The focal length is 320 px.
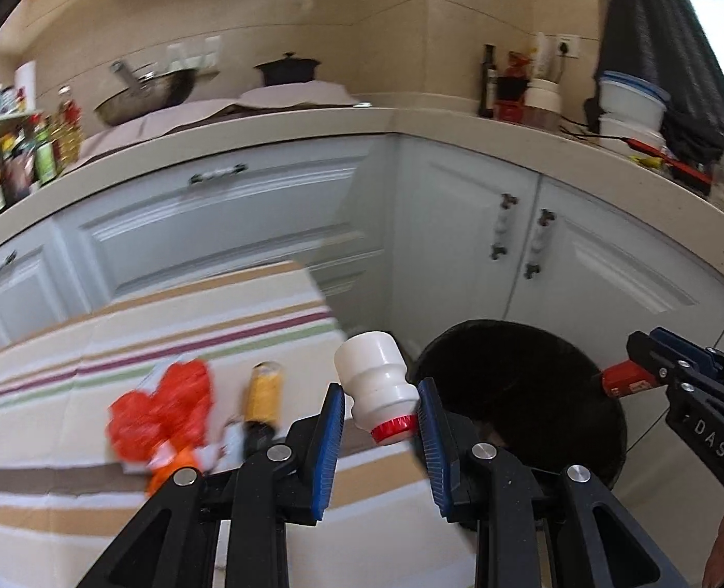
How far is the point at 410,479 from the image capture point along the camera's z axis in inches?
6.71

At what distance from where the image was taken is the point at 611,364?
0.351 meters

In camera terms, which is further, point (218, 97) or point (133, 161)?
point (218, 97)

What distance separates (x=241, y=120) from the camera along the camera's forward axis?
518mm

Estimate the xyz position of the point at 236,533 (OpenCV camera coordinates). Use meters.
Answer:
(-0.026, 0.046, 0.045)

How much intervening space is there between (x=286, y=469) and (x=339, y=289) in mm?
807

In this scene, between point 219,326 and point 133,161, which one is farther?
point 133,161

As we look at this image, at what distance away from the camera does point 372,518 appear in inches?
5.88

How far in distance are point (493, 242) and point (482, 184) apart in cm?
11.4

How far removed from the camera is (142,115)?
0.561 metres

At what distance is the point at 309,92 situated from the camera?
0.652 metres

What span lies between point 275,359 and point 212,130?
491 mm

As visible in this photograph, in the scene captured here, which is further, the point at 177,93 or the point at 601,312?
the point at 177,93

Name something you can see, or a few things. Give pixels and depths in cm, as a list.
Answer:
- white bottle (374, 380): 10.8 cm

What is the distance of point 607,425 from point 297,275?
42.4cm

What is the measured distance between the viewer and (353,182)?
72.1 centimetres

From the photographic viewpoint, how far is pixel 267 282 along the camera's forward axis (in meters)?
0.364

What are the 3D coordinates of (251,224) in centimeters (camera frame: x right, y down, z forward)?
(-24.4, -15.5, 66.3)
